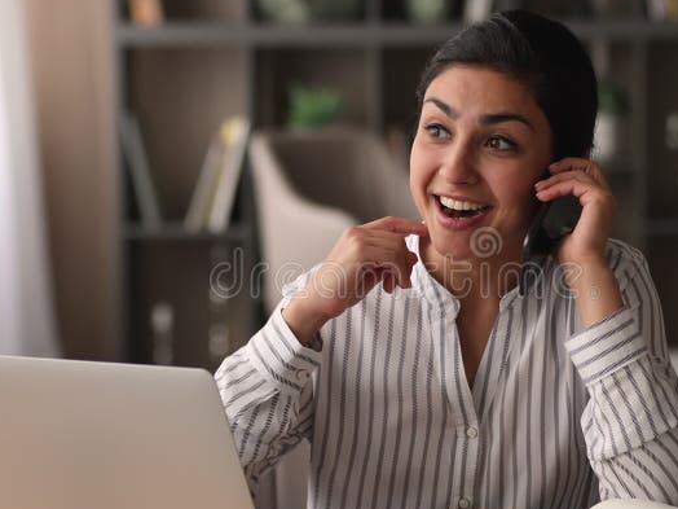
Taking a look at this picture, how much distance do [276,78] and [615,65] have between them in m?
1.23

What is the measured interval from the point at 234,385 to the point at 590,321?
385mm

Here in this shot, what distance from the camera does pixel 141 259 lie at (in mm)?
4793

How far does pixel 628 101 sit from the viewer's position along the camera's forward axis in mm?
4496

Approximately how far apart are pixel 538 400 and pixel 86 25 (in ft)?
11.5

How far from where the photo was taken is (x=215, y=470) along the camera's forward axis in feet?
3.32

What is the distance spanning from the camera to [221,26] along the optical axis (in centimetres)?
444

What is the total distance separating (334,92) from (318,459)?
3.29m

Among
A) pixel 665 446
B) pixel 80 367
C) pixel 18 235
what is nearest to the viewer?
pixel 80 367

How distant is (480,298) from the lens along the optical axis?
1493 mm

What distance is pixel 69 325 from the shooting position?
15.5ft

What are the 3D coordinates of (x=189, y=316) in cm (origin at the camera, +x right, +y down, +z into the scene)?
(-55, 23, 481)

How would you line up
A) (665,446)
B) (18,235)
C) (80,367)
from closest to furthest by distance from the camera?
1. (80,367)
2. (665,446)
3. (18,235)

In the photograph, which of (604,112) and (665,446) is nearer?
(665,446)

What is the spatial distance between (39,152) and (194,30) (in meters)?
0.72

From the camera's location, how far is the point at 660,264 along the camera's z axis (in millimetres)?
4661

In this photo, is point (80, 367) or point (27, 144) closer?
point (80, 367)

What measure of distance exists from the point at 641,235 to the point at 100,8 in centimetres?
206

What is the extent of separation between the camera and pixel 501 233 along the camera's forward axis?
144 cm

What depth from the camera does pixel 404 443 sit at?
57.6 inches

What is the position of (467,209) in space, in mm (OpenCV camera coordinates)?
(142, -50, 1428)

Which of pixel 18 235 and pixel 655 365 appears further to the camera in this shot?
pixel 18 235

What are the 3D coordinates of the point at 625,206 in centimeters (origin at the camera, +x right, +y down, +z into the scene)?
(105, -18, 473)
